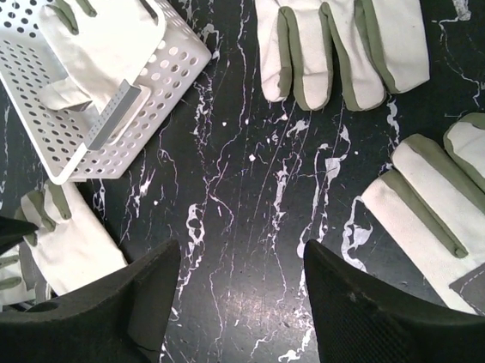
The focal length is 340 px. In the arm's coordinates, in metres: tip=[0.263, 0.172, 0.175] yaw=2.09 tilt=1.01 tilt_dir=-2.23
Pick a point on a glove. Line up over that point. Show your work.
Glove: pixel (376, 29)
Spot straight below the gripper: (342, 232)
Error right in the picture ≈ 0.034 m
Error up in the picture ≈ 0.157 m
Picture right, in the arm's axes = (cos(yaw), sin(yaw)) = (cos(2.09), sin(2.09)) = (-0.496, 0.868)
Picture up, in the arm's axes = (-sin(yaw), cos(yaw)) = (-0.868, -0.496)
Move = error right * picture right + error up * picture up = 0.034 * (-0.496, 0.868) + 0.157 * (-0.868, -0.496) = (-0.153, -0.048) m
Goal = tip + move = (0.263, 0.172) + (-0.153, -0.048) = (0.110, 0.124) m
Length of the move = sqrt((-0.153)^2 + (-0.048)^2) = 0.160 m
Lined up to begin with (within 0.02 m)? 0.160 >= 0.02, so no
